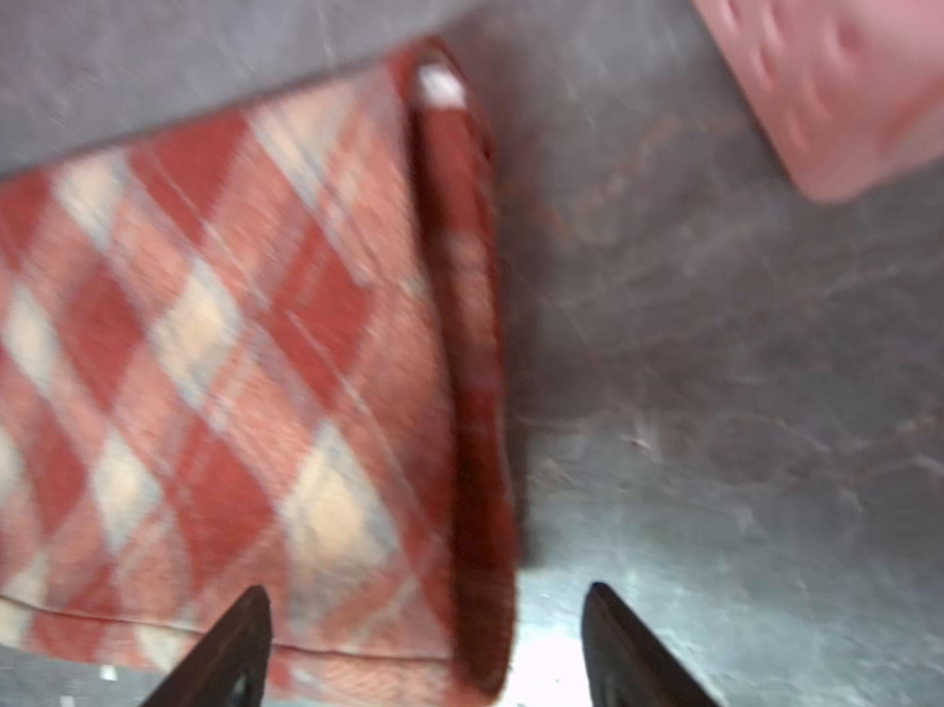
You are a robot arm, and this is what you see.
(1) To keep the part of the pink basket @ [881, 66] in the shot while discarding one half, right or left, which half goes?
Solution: Left.
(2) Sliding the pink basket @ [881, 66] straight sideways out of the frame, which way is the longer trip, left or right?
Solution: Left.
